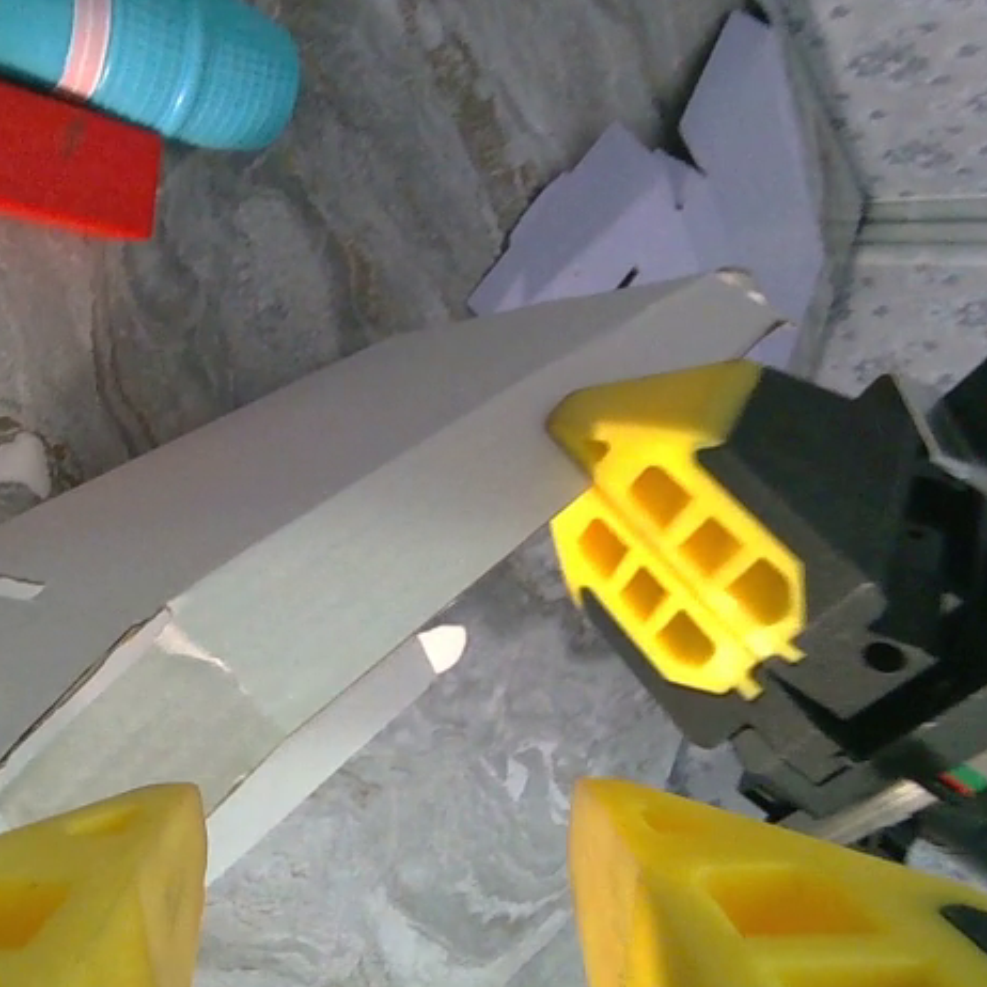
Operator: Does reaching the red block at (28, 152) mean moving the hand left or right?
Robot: Easy: left.
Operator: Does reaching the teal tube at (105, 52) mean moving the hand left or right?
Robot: Easy: left.
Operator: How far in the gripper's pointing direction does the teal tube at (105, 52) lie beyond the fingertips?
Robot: That'd be 17.4 centimeters.
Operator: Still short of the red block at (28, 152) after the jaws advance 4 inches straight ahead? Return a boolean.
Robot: True
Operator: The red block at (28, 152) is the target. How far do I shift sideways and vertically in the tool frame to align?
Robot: Move 9.2 centimeters to the left and 6.3 centimeters up.
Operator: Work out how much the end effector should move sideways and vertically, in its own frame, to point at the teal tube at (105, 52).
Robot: Aligning the claw with the teal tube at (105, 52) in the end effector's frame takes 7.2 centimeters to the left and 8.6 centimeters up.
